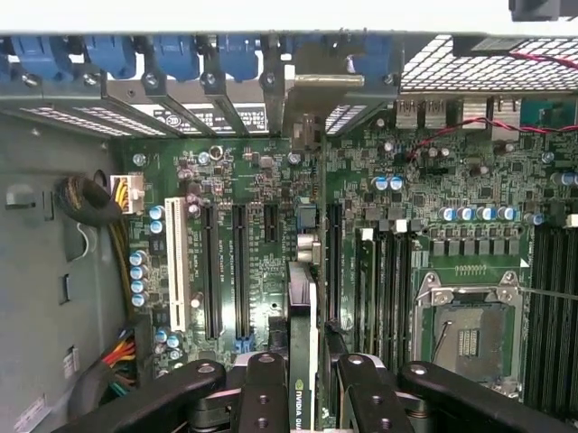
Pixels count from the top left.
Looking at this photo, what's the depth of the CPU socket at pixel 470,335? Tell me briefly.

About 0.247 m from the camera.

Range to the gpu at pixel 302,308? Tell me briefly.

0.131 m, roughly.

Compare the depth of pixel 74,265 and pixel 259,348. Which is farther? Tell me briefly.

My answer is pixel 259,348.

What distance separates pixel 23,114 from the camera? Tell me briefly.

Its depth is about 0.139 m.

Distance between the gpu at pixel 302,308 and the green motherboard at pixel 452,180 please
Tell me briefly.

Estimated: 0.160 m.

Measure the CPU socket at pixel 470,335 to pixel 74,265, straight line. Tell me briefly.

Around 0.255 m.

Need to know how much deeper pixel 567,275 is than pixel 91,382. Tell me briefly.

Pixel 567,275 is farther by 0.060 m.

How far off is the green motherboard at pixel 452,180 from whoever took this picture? Tell me briefly.

It's roughly 0.237 m from the lens.

